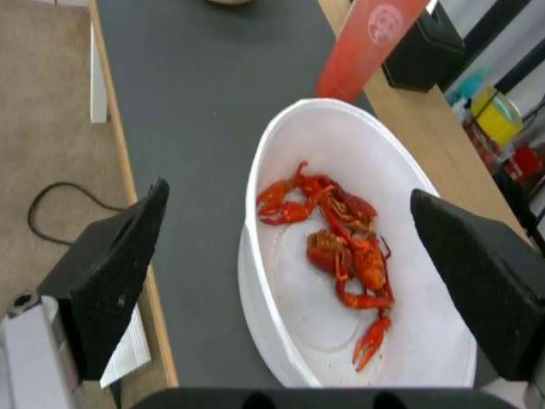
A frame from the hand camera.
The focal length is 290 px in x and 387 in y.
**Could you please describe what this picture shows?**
A gripper's black fingers are positioned on either side of a white container holding red crayfish, with a red cup nearby.

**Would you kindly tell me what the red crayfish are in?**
A white bowl

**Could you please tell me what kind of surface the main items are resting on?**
They are resting on a dark grey surface with light wooden edges.

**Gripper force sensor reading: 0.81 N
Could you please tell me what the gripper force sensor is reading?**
The gripper force sensor reads 0.81 N.

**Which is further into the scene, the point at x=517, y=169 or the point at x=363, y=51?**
the point at x=517, y=169

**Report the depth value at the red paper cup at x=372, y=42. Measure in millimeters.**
approx. 362 mm

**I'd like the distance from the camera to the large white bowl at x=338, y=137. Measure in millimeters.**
approx. 333 mm

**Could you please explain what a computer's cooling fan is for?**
It moves air through the computer to keep its parts from overheating.

